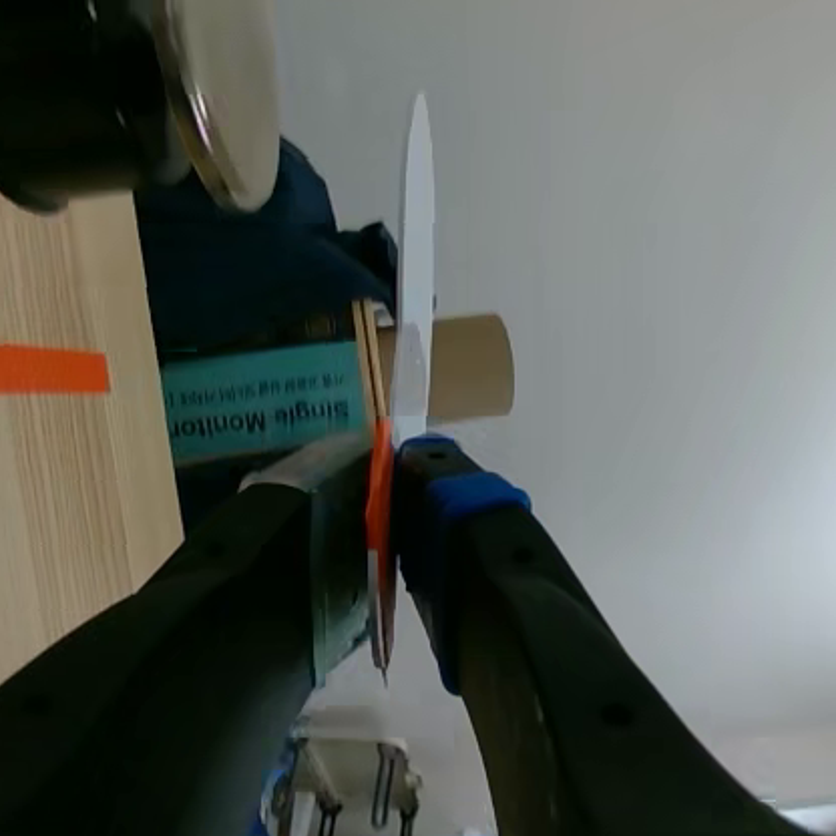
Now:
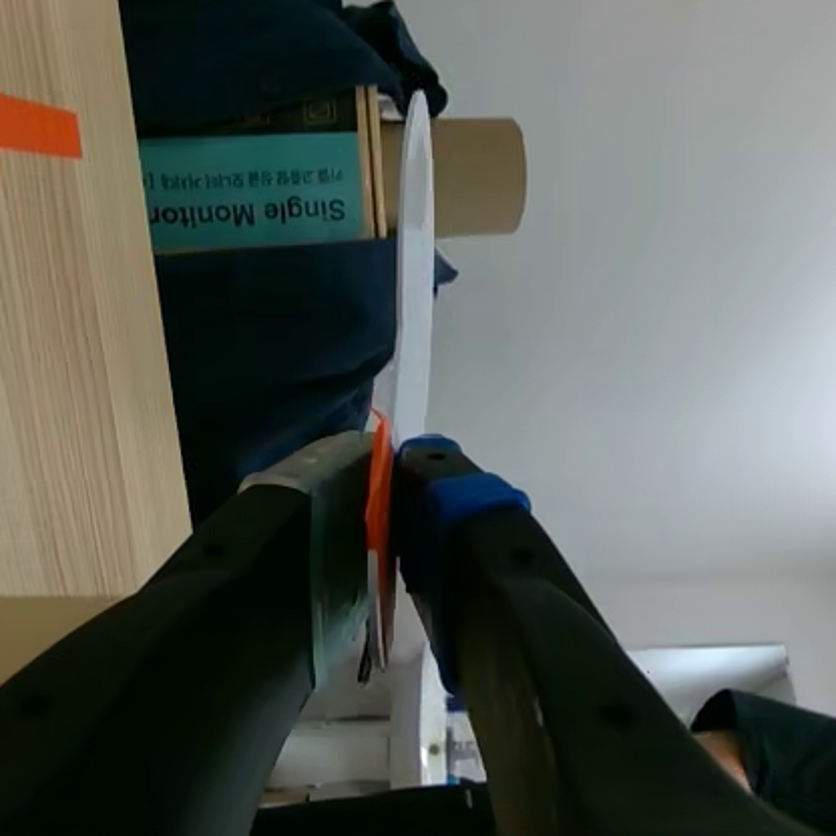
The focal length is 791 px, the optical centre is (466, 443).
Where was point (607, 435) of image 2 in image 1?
[629, 591]
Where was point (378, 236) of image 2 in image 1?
hidden
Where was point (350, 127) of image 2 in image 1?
[349, 337]
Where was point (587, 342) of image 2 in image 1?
[597, 501]
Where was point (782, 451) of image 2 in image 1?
[808, 591]
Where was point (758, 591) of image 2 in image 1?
[810, 742]
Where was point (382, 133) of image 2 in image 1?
[379, 339]
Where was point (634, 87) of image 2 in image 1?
[610, 267]
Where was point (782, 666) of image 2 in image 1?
out of view
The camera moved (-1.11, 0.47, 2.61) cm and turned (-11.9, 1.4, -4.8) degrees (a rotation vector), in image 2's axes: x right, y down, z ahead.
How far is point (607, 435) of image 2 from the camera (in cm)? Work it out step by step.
Same point in image 1: (629, 591)
Lens distortion: small
With the camera's turn undone = (629, 591) rotated by (11.9, -1.4, 4.8) degrees = (600, 437)
Shift in x = 600 - 607 = -7 px, too small to triangulate
Estimated depth: about 170.9 cm
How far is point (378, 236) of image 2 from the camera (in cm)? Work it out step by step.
Same point in image 1: hidden, so can't triangulate
Estimated depth: about 50.9 cm
